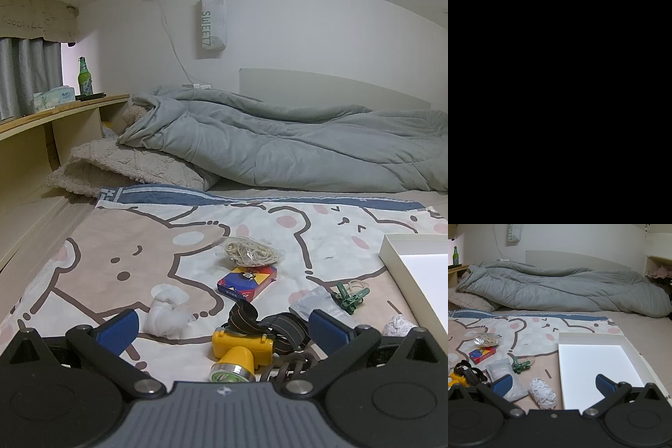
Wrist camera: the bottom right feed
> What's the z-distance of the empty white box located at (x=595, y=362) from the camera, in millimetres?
405mm
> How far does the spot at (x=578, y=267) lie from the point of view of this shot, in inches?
41.4in
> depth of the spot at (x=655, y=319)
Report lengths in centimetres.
85.9cm
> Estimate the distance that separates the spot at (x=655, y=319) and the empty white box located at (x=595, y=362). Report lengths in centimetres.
85.7cm
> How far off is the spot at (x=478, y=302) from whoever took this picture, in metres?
0.631m
